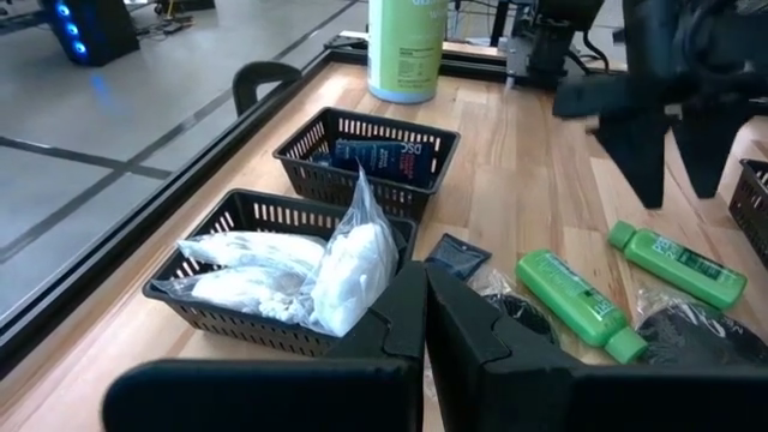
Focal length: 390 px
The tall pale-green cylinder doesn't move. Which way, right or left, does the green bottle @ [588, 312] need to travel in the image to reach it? left
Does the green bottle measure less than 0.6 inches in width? nope
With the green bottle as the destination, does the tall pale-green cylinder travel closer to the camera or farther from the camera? closer
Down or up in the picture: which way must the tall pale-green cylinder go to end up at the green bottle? down
